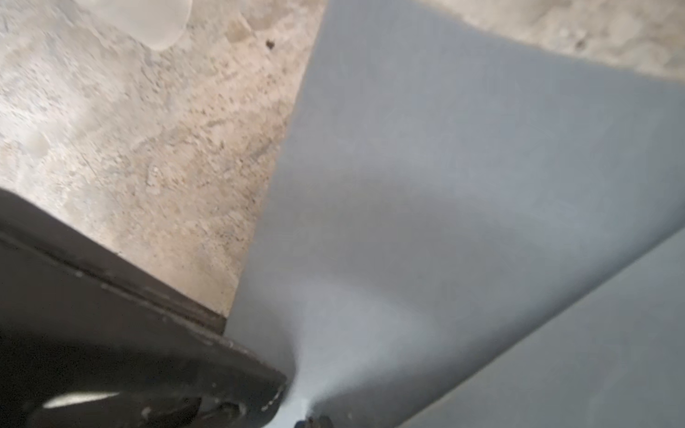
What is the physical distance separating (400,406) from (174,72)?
4.78 inches

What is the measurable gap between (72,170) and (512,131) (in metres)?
0.157

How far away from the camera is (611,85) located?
73mm

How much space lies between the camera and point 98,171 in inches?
4.63

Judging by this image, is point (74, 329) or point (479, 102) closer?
point (74, 329)

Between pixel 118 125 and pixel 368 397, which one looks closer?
pixel 368 397

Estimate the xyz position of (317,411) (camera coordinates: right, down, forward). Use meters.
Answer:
(-0.008, 0.056, 0.087)

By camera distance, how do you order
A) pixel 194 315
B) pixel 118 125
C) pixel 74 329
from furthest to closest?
pixel 118 125 → pixel 194 315 → pixel 74 329

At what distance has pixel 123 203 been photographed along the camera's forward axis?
0.114 m

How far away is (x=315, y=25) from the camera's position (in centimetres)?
9.3

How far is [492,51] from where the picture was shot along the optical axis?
3.12 inches

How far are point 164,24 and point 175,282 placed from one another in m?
0.081

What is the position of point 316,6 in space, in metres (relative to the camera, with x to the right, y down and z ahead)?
(-0.008, -0.052, 0.093)

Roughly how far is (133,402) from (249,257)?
1.90 inches

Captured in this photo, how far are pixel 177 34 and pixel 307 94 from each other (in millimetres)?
53

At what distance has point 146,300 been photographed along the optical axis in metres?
0.060

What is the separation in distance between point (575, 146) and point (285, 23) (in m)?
0.078

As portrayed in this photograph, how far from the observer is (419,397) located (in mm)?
80

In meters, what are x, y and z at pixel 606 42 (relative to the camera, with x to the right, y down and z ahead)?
(0.052, -0.031, 0.075)

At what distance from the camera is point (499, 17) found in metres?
0.080

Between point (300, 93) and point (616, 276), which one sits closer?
point (616, 276)

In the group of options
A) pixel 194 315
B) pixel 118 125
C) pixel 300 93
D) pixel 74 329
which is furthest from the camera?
pixel 118 125

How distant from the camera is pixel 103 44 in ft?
0.382
